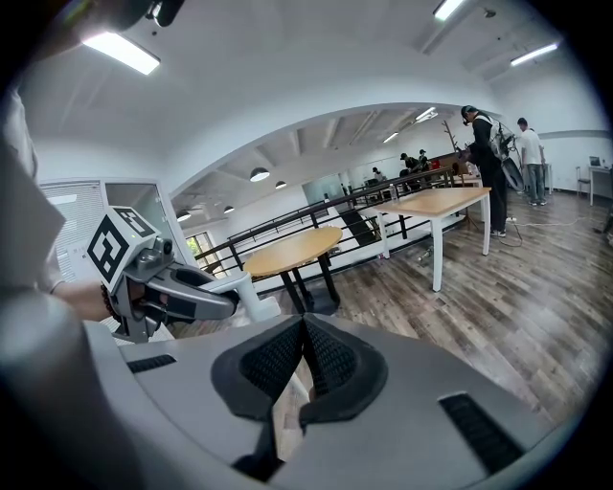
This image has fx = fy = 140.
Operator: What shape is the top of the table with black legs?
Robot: Round
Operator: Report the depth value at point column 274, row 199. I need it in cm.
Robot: 706 cm.
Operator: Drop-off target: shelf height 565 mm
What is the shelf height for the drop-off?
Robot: 565 mm
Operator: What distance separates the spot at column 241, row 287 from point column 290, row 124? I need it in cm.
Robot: 215 cm.
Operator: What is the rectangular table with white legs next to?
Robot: The rectangular table is next to the dark railing.
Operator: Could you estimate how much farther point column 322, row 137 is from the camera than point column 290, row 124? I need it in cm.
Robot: 365 cm.
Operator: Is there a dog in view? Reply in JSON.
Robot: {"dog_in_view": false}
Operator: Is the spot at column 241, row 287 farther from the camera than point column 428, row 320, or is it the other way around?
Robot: Point column 428, row 320.
